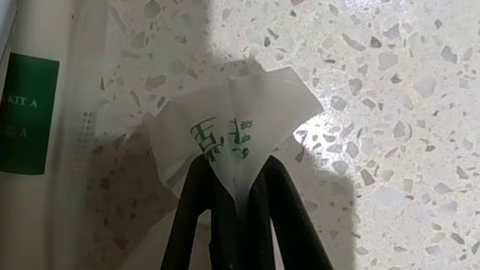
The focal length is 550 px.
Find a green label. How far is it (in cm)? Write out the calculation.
Position in the image: (24, 119)
Edge pixels: (16, 173), (34, 57)
Size in pixels = sqrt((34 - 16)^2 + (173 - 57)^2) = 117 px
Real size: about 2.8 cm
Distance from the camera = focal length * real size / size in pixels = 550 * 2.8 / 117 = 13.2 cm
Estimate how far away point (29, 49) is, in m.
0.12
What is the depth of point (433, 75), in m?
0.15
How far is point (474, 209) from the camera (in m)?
0.16
